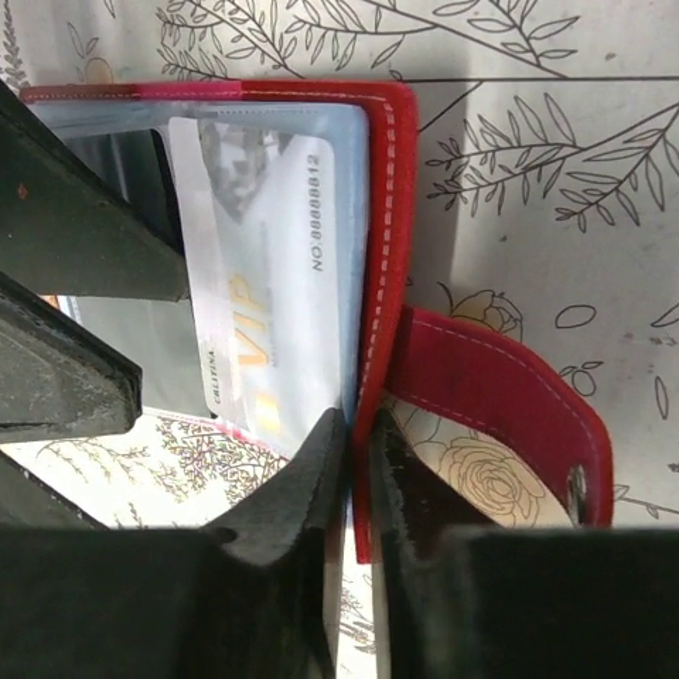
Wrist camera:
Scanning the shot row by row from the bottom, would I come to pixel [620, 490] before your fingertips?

yes

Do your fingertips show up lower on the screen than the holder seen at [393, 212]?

yes

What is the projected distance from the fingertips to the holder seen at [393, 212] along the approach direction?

16 millimeters

